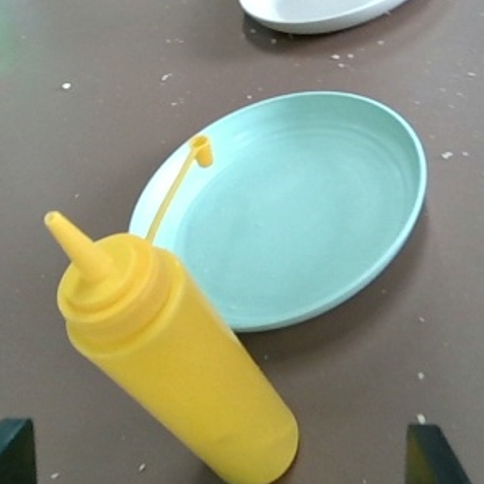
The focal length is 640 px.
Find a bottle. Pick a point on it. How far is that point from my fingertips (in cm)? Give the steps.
Where the fingertips would meet: at (227, 437), depth ~ 16.4 cm
Bottle: at (170, 360), depth ~ 22.9 cm
Forward = object depth - fingertip depth = 22.9 - 16.4 = 6.5 cm
Right of the fingertips ~ -2.5 cm
Down from the fingertips ~ -0.4 cm
Total distance = sqrt(forward**2 + right**2 + down**2) = sqrt(6.5**2 + (-2.5)**2 + (-0.4)**2) = 7.0 cm
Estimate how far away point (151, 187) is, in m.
0.450
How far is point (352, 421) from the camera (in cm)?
31.4
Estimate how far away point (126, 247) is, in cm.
22.5
